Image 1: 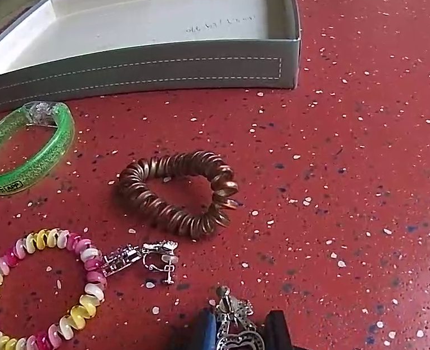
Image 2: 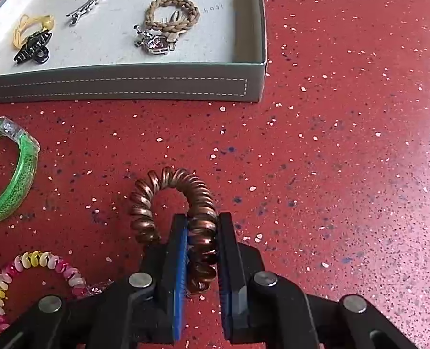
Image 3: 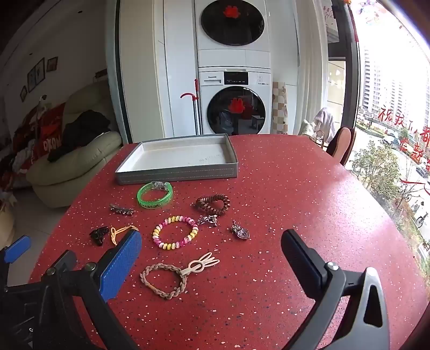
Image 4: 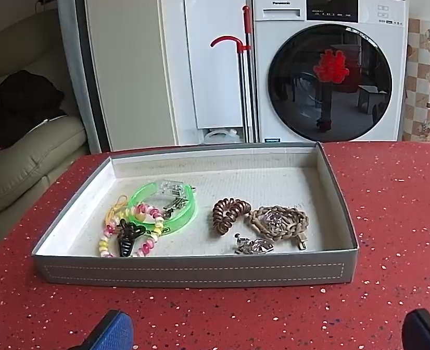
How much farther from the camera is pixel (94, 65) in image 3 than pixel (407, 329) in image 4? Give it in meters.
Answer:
1.213 m
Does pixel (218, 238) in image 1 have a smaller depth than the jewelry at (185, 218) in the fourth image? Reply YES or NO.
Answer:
YES
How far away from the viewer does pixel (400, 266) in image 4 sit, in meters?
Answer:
about 0.234 m
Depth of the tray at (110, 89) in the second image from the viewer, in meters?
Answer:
about 0.185 m
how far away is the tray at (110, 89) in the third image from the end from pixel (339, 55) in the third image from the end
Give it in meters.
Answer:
about 0.181 m
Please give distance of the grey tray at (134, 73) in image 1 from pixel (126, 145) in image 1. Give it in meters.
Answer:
about 0.054 m
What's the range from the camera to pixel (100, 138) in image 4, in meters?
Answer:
about 1.132 m
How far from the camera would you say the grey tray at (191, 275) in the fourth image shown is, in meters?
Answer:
about 0.241 m
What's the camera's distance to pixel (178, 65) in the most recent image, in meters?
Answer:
about 1.134 m
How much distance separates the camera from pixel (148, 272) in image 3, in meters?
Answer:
about 0.187 m
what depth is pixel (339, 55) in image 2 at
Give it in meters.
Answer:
about 0.213 m
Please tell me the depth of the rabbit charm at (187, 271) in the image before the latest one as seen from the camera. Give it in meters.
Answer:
about 0.183 m
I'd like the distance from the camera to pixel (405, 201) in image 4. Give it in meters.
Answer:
about 0.316 m
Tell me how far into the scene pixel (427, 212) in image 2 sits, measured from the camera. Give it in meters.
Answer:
about 0.155 m
